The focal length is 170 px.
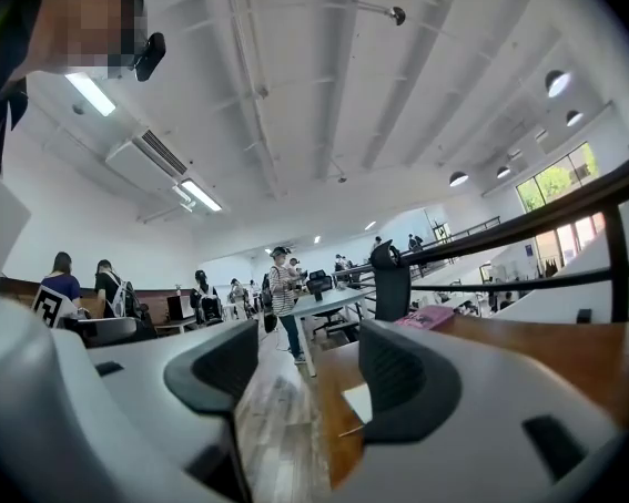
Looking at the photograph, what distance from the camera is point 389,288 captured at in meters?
0.995

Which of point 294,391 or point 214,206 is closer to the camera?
point 294,391

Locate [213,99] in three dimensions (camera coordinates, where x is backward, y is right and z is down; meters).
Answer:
(-1.439, -1.299, -1.977)

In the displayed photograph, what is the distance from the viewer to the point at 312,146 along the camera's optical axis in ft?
10.185

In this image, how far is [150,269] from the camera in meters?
2.348

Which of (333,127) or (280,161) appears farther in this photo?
(280,161)

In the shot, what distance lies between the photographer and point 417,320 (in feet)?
1.987

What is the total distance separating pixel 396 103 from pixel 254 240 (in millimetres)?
4474

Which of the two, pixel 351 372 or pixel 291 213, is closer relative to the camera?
pixel 351 372

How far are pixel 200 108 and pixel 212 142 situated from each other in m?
0.647

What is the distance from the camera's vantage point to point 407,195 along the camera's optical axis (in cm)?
455.0

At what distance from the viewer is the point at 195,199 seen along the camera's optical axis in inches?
102.94

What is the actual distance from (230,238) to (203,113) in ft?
10.025

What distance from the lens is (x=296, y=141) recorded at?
9.239 ft

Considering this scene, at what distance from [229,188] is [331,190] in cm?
267.4

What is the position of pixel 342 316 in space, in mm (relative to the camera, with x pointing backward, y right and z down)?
(-3357, 579, 1347)

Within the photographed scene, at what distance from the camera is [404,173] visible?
4.588 metres
